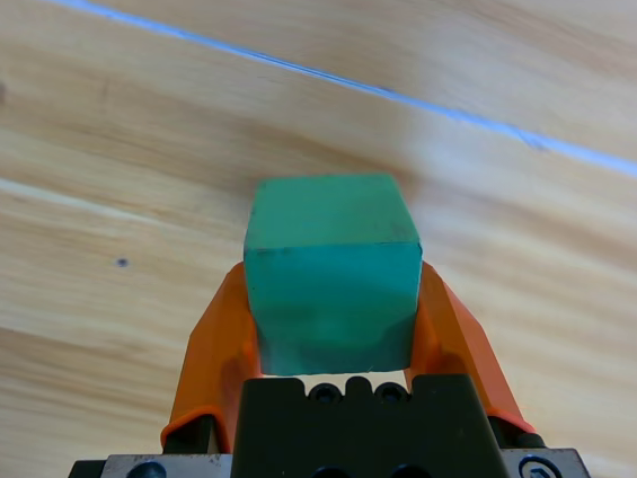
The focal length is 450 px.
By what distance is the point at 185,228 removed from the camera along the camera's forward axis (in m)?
0.165

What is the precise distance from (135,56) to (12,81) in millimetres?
43

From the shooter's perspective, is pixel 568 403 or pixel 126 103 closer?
pixel 126 103

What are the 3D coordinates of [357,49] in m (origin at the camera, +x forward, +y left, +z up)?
(0.132, -0.011, 0.056)

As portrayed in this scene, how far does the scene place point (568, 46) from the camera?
13.0 cm

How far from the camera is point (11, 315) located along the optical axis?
19.1cm

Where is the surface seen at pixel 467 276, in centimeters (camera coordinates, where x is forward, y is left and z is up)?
(17.1, -5.7, -1.5)

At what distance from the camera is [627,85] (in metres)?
0.134

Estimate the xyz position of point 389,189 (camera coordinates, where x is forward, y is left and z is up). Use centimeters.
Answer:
(12.3, -1.9, 1.3)

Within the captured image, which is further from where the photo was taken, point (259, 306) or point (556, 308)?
point (556, 308)

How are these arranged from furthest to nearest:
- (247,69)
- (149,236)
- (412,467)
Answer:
(149,236), (247,69), (412,467)

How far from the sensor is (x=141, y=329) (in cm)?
19.2

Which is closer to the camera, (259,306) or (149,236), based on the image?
(259,306)

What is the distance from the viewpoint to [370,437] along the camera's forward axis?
6.9cm

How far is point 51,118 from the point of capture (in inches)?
5.72

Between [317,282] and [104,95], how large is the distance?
0.095 m

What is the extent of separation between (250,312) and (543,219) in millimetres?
109

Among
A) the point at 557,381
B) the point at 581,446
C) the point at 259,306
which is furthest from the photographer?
the point at 581,446

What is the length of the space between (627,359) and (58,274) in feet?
0.792

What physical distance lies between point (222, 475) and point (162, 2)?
0.408 feet

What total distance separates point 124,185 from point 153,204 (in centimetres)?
1.2

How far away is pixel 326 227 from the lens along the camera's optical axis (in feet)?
0.358

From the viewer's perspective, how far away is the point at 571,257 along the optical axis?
0.165m
